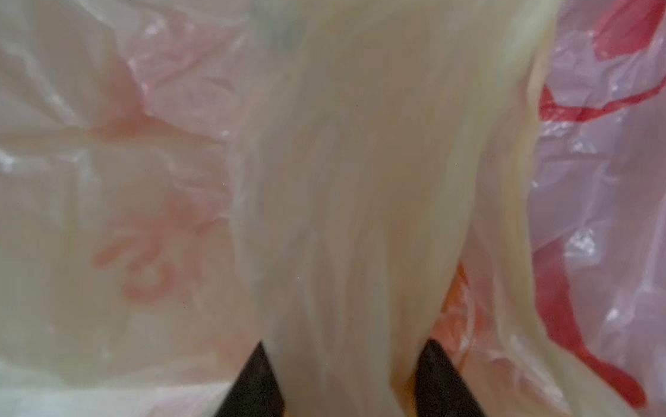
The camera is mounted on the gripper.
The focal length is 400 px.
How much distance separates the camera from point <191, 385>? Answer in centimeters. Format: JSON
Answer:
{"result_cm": 14}
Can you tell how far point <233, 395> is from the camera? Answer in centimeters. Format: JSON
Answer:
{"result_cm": 8}
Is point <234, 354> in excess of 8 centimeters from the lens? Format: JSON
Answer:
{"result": true}
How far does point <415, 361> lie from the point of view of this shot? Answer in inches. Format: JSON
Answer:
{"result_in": 4}
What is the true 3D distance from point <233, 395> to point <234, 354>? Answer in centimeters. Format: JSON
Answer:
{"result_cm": 5}
